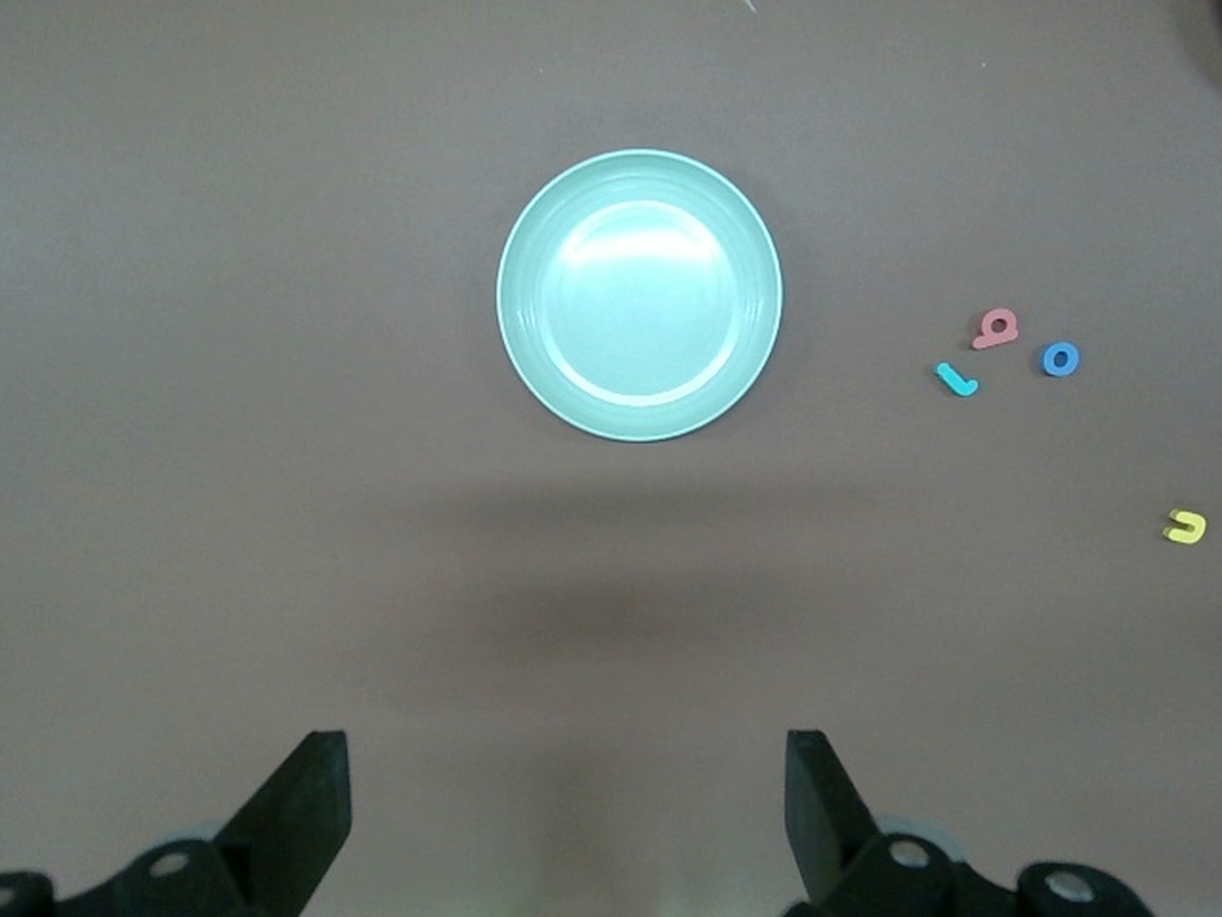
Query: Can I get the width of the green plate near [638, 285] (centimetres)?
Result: about 19.6 centimetres
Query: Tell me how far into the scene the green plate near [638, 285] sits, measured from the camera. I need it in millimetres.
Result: about 529 millimetres
